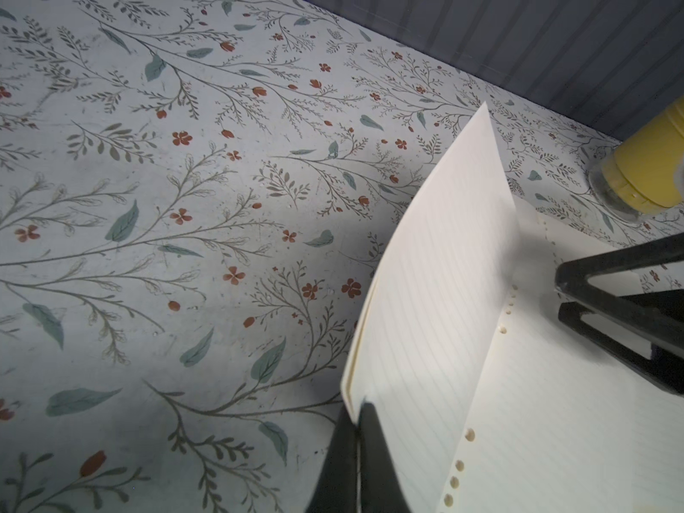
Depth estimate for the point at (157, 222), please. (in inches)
8.9
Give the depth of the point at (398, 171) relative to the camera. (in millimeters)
328
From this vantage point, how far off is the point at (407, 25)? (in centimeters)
49.4
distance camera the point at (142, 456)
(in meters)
0.164
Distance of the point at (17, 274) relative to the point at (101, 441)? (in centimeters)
11.1
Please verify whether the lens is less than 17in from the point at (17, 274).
yep
